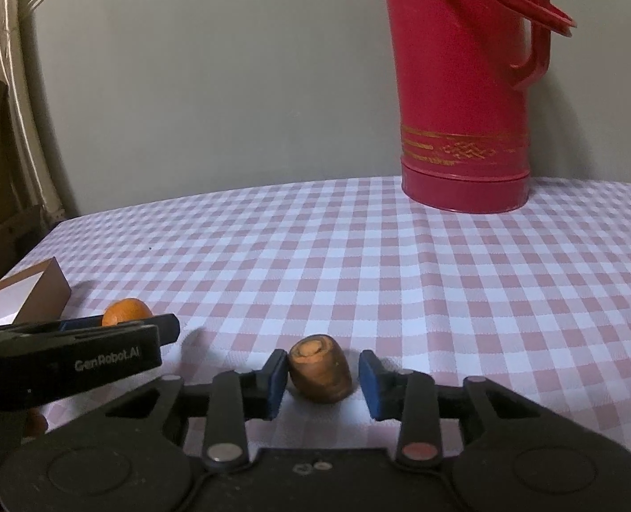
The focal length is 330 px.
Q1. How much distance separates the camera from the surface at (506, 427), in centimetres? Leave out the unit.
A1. 5.6

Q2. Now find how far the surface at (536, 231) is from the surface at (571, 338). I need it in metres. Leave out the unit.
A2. 0.139

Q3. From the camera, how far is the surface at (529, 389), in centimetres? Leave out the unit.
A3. 13.2

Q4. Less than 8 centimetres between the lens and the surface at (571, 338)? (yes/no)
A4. No

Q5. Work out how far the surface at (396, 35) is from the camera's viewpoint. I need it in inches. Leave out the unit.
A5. 10.8

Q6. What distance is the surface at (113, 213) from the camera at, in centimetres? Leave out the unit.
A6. 51.0

